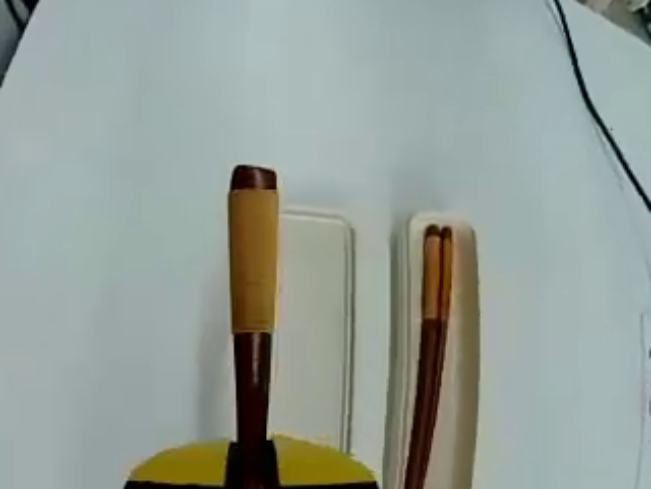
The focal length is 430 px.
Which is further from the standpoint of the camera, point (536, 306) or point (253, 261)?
point (536, 306)

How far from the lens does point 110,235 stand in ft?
0.766

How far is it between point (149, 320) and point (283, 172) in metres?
0.126

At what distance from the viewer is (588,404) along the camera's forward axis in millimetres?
292

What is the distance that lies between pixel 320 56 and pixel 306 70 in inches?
0.83

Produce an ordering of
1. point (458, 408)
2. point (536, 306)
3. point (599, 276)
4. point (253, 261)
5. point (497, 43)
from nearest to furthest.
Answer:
point (253, 261), point (458, 408), point (536, 306), point (599, 276), point (497, 43)

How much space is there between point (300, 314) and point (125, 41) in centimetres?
24.0

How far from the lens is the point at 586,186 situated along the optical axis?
0.358m

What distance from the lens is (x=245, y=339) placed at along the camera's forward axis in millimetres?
125

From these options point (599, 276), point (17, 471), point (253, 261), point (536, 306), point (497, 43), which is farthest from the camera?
point (497, 43)

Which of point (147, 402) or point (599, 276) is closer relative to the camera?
point (147, 402)

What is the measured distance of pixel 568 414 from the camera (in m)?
0.283

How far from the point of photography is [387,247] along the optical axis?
0.278 m

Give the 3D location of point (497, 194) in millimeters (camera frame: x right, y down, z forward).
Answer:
(136, -38, 319)

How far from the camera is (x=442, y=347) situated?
0.258 meters

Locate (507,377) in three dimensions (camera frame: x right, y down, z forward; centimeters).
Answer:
(13.2, 9.2, 27.6)

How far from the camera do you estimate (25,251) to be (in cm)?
21.5

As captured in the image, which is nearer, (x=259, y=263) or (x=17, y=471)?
(x=259, y=263)

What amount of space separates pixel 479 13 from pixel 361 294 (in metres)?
0.340

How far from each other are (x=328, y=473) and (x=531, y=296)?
26.5 centimetres

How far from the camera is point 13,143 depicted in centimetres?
23.2

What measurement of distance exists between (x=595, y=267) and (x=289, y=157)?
0.283 meters

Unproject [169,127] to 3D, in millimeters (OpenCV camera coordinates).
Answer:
(-101, -79, 265)
